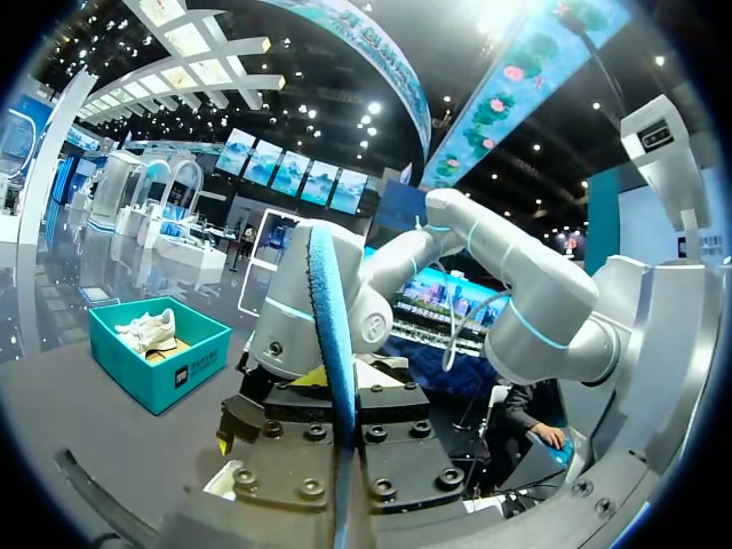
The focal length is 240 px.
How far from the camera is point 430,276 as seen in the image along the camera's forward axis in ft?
7.98

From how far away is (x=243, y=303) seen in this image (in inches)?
163.26

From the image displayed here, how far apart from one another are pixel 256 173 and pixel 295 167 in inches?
43.55

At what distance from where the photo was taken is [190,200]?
495.5 cm

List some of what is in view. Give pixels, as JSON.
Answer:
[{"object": "insole", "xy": [331, 333]}]

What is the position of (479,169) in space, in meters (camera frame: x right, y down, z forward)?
(2.819, -2.406, 4.725)

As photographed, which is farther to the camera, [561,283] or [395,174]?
[395,174]

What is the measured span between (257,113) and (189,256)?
410.8cm

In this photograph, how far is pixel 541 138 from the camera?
2956 millimetres

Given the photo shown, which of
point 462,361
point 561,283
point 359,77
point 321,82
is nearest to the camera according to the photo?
point 561,283

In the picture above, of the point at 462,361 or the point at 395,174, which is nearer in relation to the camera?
the point at 462,361

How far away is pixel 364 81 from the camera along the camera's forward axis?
139.60 inches

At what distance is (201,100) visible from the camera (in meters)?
4.38

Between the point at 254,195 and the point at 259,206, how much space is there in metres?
0.38

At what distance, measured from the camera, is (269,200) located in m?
6.12

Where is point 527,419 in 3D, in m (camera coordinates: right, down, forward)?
(0.817, 0.698, 0.789)

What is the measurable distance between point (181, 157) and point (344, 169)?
4.42 meters

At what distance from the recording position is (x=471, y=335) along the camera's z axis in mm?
2392
